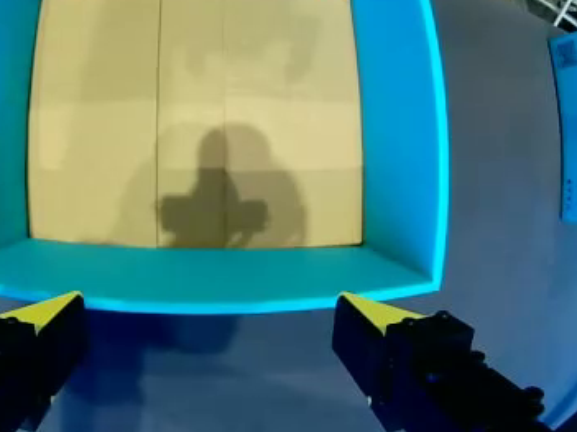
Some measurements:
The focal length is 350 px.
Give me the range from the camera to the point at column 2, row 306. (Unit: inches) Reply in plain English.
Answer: The point at column 2, row 306 appears at a camera distance of 11.8 in.
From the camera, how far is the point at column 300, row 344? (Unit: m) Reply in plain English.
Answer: The z-distance from the camera to the point at column 300, row 344 is 0.381 m.
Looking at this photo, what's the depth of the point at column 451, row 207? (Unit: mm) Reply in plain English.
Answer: The camera sees the point at column 451, row 207 at a depth of 403 mm.
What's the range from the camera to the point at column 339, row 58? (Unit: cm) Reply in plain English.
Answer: Seen from the camera, the point at column 339, row 58 lies at a depth of 34.2 cm.
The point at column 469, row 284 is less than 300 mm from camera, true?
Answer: no
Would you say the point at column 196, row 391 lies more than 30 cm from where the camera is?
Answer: yes
